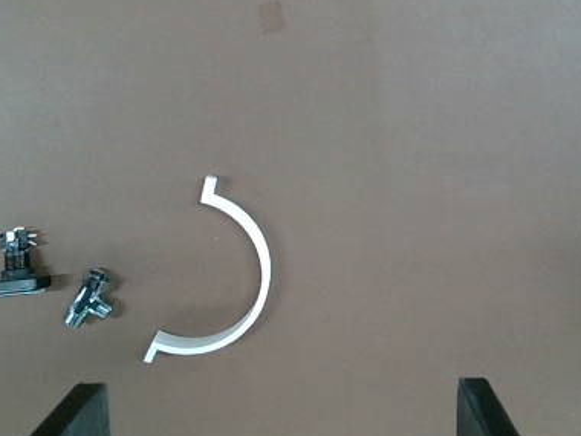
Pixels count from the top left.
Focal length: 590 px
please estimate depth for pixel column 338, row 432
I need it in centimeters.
62.9
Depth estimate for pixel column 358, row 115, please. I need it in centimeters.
57.5
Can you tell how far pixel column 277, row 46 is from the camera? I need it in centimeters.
56.5
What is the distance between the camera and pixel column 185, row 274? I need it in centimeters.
60.5
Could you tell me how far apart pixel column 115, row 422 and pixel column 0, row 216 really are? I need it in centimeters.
23.8
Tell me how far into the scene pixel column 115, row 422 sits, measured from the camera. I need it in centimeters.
63.1
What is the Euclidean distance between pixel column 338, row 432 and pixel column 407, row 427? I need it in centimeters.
7.2
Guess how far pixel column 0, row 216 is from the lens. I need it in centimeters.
59.8
